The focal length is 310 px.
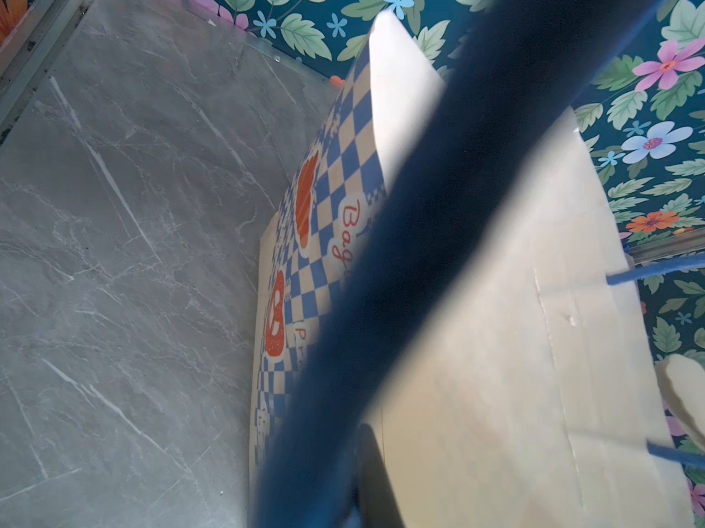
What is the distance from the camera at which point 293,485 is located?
74 millimetres

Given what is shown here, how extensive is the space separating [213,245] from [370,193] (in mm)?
305

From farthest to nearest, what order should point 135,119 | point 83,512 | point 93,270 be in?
point 135,119 → point 93,270 → point 83,512

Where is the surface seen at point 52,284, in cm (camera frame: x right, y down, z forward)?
(-26.6, 1.7, 27.7)

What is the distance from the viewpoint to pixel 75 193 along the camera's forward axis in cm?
30.1

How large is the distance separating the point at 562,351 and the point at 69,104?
1.570 feet

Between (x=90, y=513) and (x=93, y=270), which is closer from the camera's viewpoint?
(x=90, y=513)

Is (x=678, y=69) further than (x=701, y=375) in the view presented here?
Yes

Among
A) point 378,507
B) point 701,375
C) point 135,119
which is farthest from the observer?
point 135,119

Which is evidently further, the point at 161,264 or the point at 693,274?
the point at 693,274

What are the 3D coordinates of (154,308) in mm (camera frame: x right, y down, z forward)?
(-193, 40, 304)

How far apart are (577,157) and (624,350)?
0.113 metres

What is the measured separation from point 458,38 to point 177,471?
57.2 cm

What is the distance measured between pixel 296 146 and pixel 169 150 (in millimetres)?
150

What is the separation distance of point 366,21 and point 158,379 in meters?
0.472

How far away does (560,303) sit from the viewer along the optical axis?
0.181m

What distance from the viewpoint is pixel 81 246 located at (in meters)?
0.292

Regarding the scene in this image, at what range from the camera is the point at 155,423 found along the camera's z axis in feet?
0.921

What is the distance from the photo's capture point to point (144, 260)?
31.1 centimetres

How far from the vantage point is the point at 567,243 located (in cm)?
18.6

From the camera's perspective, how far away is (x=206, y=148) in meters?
0.367

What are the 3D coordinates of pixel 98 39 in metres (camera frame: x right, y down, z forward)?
(-0.282, -0.234, 0.348)

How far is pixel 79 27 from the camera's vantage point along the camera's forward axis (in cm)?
34.4
